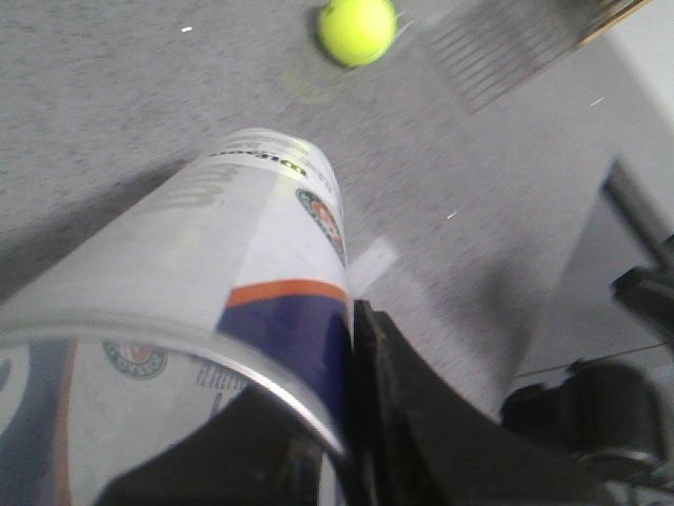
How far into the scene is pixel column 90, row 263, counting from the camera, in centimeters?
9.6 cm
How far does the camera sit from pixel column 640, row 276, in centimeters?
31.3 cm
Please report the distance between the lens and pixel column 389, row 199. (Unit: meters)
0.433 m
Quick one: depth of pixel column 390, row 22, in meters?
0.451 m
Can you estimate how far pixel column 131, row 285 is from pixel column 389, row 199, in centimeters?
35.5 cm
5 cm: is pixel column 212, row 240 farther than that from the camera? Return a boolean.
True
